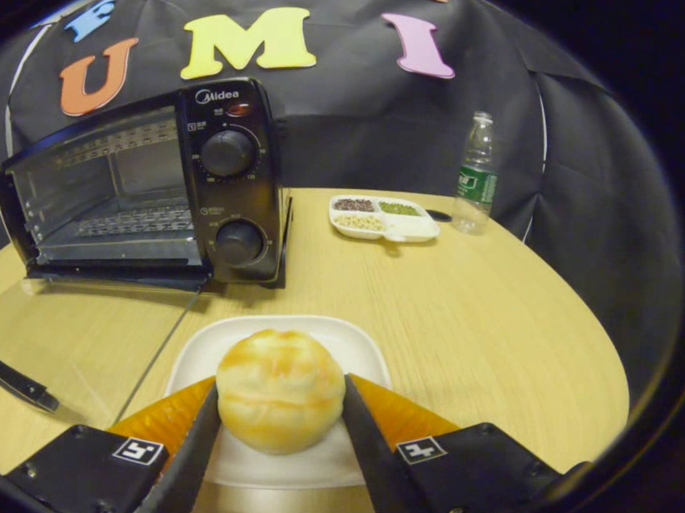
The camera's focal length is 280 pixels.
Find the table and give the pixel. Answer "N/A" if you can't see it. 496,331
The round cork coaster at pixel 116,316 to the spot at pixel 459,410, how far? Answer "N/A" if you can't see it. N/A
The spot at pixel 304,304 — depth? About 23.3 centimeters
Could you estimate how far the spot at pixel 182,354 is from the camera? About 15.1 centimeters
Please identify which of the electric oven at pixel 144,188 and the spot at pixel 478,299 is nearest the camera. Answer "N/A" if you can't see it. The spot at pixel 478,299
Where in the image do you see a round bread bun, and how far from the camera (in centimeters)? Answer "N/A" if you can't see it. 278,388, 10.2 centimeters
